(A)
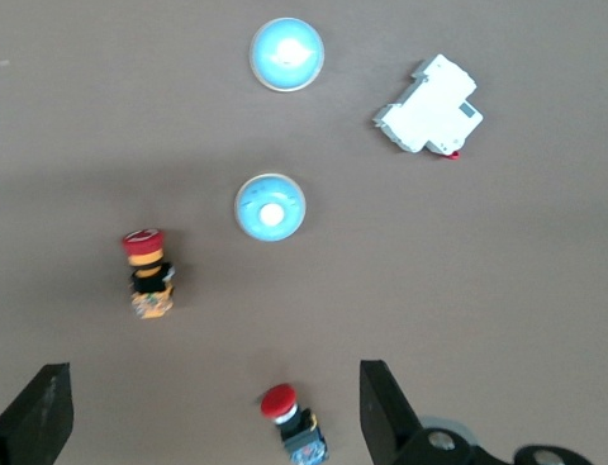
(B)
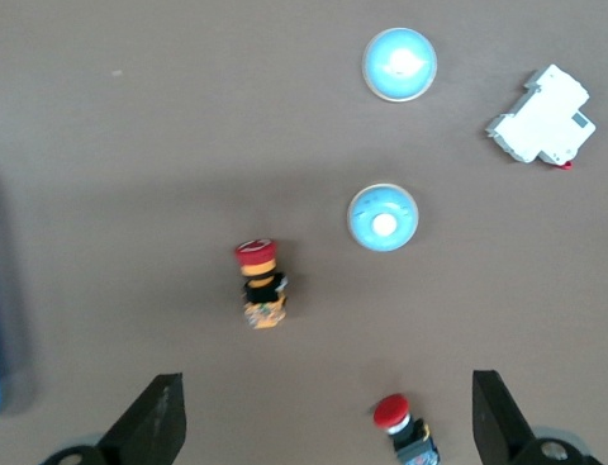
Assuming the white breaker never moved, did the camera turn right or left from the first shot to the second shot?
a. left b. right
a
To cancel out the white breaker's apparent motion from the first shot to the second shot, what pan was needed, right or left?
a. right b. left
a
